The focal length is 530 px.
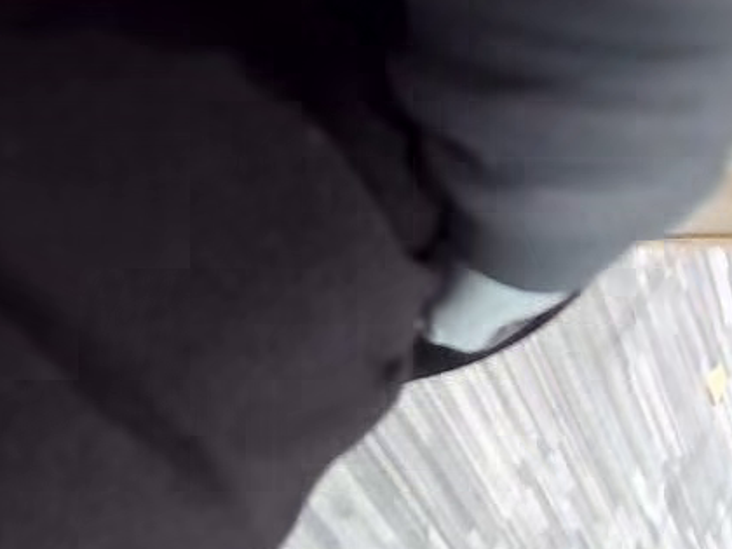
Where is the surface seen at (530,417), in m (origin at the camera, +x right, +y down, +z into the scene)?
(0.329, 0.288, 1.114)

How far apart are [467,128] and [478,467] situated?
1.051m

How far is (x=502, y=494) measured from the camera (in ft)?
3.514

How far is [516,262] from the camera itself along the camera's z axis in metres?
0.067

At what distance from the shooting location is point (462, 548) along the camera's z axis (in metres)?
1.002

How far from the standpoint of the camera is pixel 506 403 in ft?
3.473

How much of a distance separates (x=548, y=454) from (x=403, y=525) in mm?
414

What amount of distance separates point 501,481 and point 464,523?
11.6cm

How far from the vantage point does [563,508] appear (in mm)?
1217

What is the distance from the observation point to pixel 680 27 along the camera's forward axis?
4.3cm

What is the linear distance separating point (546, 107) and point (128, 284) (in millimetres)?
46

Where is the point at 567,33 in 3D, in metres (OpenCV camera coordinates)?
(0.017, -0.020, 0.046)

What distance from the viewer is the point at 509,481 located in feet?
3.548

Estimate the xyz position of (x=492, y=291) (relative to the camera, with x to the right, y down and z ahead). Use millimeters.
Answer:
(17, 2, 72)

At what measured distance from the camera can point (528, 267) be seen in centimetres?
6.8

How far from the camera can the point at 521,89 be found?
5.1 cm

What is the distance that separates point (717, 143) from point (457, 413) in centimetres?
96.3

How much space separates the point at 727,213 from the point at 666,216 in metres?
0.891
